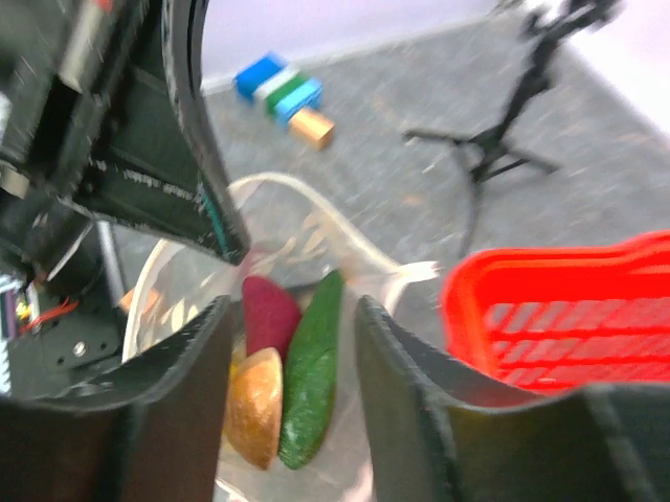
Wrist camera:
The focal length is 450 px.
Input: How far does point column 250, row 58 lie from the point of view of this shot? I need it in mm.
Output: roughly 673 mm
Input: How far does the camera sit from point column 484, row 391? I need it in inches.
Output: roughly 2.9 in
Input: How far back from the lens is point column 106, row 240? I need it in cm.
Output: roughly 47.3 cm
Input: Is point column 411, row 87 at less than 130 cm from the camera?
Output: yes
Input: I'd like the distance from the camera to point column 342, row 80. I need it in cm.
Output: roughly 63.6 cm
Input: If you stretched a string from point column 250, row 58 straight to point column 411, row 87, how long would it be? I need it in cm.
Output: roughly 24.4 cm
